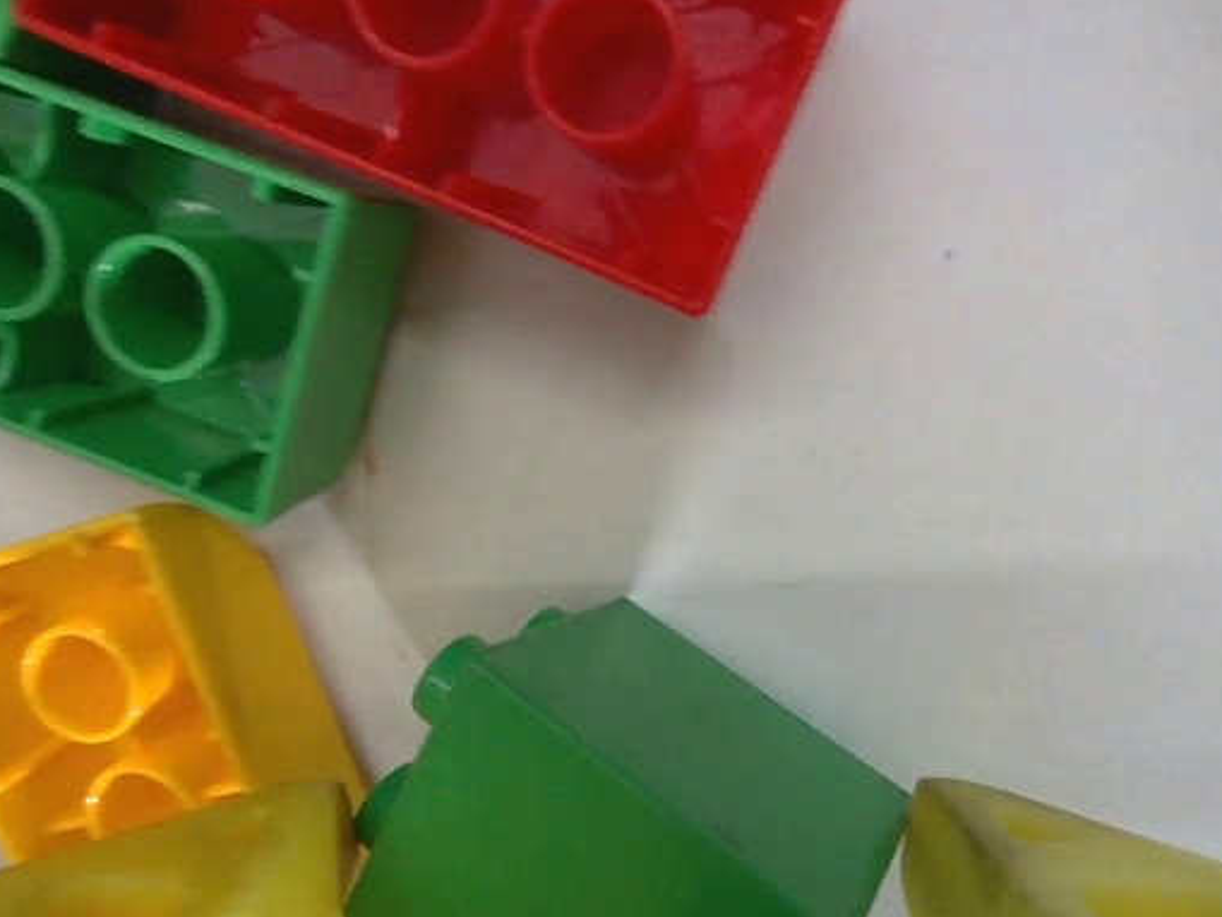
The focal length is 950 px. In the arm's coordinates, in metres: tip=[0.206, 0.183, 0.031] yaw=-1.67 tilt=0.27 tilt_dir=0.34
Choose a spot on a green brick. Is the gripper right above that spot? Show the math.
Green brick: pixel (651, 903)
Going straight down, the gripper lands at: (633, 831)
Offset right in the image: about 0.003 m
Offset up in the image: about 0.003 m
Image right, in the arm's axes = (cos(yaw), sin(yaw)) = (cos(-1.67), sin(-1.67)) = (-0.099, -0.995)
Image up, in the arm's axes = (-sin(yaw), cos(yaw)) = (0.995, -0.099)
Move = offset right * image right + offset up * image up = 0.003 * (-0.099, -0.995) + 0.003 * (0.995, -0.099) = (0.003, -0.003) m
New position = tip + move = (0.206, 0.183) + (0.003, -0.003) = (0.209, 0.180) m
Distance to move = sqrt(0.003^2 + (-0.003)^2) = 0.004 m
Lined up (within 0.02 m)? 0.004 < 0.02, so yes
